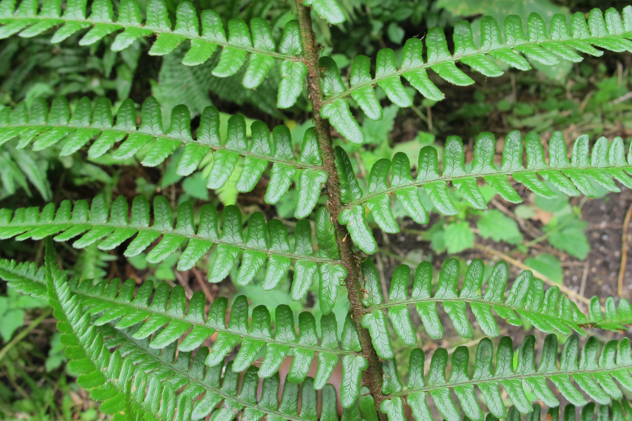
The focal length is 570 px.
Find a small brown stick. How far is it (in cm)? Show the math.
Position in the image: (535, 273)
Edge pixels: (476, 244), (604, 310)
Size in pixels = √((604 - 476)² + (310 - 244)²) = 144 px
Real size ≈ 12.7 cm
Depth = focal length · real size / size in pixels = 570 · 12.7 / 144 = 50.3 cm
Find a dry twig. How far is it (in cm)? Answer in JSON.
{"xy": [625, 248], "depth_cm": 52.6}
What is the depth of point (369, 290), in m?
0.27
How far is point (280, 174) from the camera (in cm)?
25.4
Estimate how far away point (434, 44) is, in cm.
26.3
